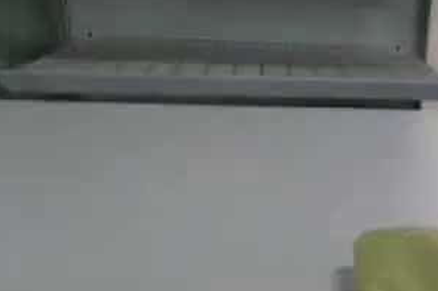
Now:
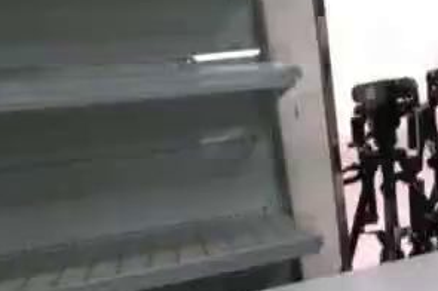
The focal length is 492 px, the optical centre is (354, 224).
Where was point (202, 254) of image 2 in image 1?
[336, 76]
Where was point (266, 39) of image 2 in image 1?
out of view
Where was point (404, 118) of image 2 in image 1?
out of view
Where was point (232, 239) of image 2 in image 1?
[368, 70]
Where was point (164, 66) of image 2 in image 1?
out of view
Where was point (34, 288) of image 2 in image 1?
[189, 74]
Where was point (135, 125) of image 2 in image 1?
out of view
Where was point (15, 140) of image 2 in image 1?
out of view
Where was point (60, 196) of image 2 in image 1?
out of view
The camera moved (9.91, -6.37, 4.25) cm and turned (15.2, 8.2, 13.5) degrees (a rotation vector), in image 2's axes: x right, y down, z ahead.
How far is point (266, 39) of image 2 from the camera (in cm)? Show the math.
Same point in image 1: out of view, so can't triangulate
Depth: about 133.0 cm
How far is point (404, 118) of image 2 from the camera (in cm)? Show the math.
Same point in image 1: out of view, so can't triangulate
Depth: about 125.9 cm
